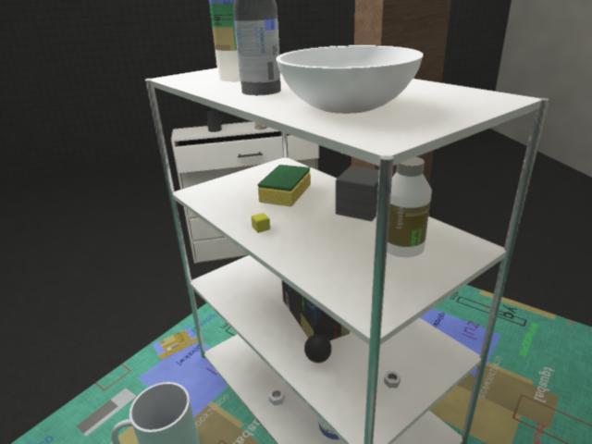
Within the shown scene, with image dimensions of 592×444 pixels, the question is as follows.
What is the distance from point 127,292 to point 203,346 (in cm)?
140.5

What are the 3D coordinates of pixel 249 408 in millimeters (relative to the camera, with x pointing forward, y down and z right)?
(775, 334, -84)

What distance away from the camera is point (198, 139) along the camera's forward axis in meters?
2.104

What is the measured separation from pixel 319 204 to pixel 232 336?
0.437 metres

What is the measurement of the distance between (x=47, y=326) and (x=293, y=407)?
5.298ft

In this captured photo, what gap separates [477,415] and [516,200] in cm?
44.8

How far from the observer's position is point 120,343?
182.3cm

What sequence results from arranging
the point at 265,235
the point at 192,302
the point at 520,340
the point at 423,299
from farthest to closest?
1. the point at 520,340
2. the point at 192,302
3. the point at 265,235
4. the point at 423,299

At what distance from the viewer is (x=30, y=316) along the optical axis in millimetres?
2000

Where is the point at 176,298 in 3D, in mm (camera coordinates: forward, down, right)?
(2075, 366, -575)

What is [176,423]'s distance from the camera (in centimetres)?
63.9

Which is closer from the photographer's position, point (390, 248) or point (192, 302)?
point (390, 248)

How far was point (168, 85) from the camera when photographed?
0.587m

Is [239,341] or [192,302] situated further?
[239,341]

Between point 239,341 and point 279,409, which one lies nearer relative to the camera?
point 279,409

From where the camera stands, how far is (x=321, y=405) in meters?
0.560

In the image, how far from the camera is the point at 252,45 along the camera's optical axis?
0.483 m

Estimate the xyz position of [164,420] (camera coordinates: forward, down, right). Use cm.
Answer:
(73.9, 33.9, -22.5)

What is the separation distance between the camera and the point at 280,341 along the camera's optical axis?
663 millimetres

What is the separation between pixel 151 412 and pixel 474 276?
1.822 feet

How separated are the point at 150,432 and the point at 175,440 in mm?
45

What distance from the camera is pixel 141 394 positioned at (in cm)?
68.7

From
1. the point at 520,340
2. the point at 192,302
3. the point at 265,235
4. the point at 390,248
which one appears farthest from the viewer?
the point at 520,340
